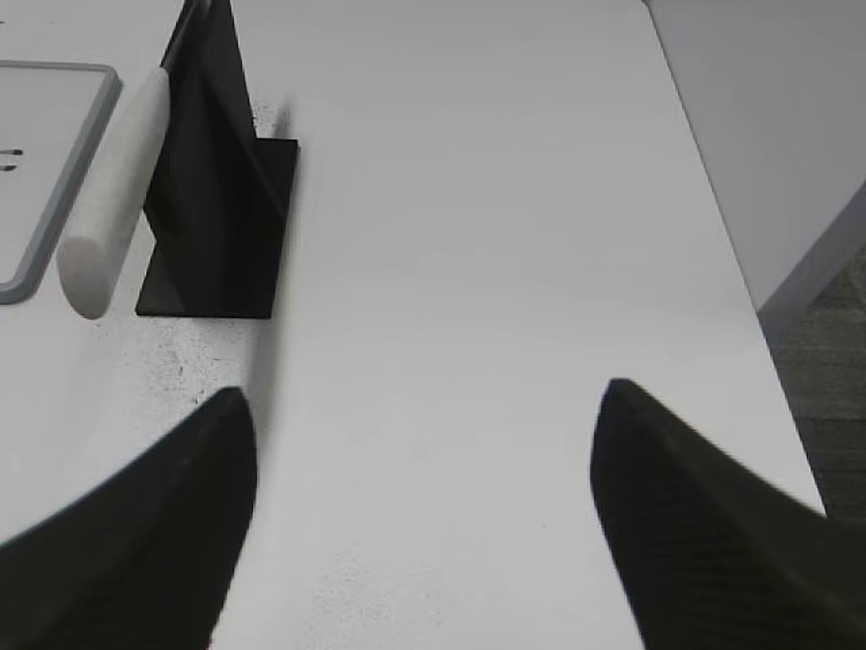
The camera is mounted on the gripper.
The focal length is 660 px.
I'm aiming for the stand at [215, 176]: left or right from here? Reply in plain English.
Should be left.
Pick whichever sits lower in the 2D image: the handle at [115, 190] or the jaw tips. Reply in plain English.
The jaw tips are lower in the 2D image.
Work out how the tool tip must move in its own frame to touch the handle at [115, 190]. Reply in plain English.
The move is 11.5 centimetres to the left, 0.7 centimetres up and 15.1 centimetres forward.
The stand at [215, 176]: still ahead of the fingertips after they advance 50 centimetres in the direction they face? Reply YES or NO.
NO
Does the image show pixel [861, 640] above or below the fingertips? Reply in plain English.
Pixel [861, 640] appears below the fingertips in the image.
